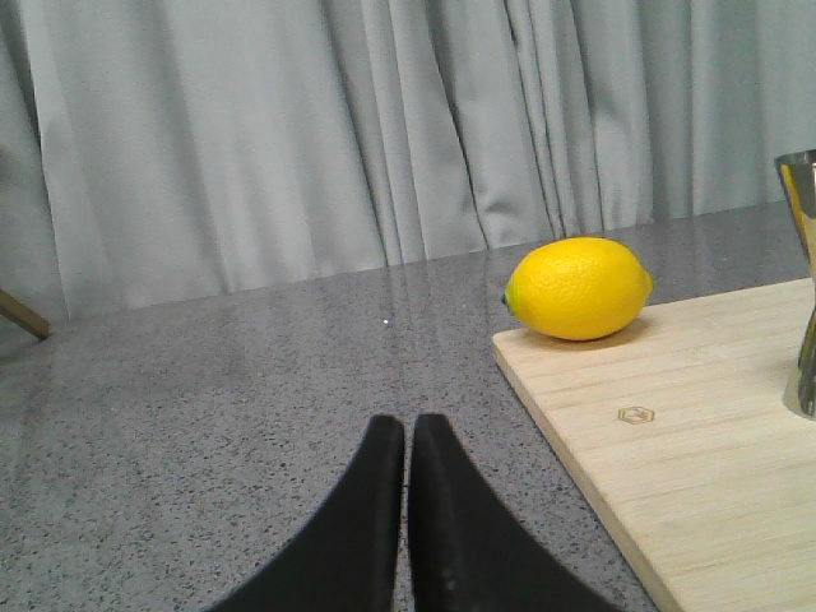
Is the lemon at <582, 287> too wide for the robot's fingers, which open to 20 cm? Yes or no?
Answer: no
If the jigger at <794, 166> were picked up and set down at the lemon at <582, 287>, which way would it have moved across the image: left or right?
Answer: left
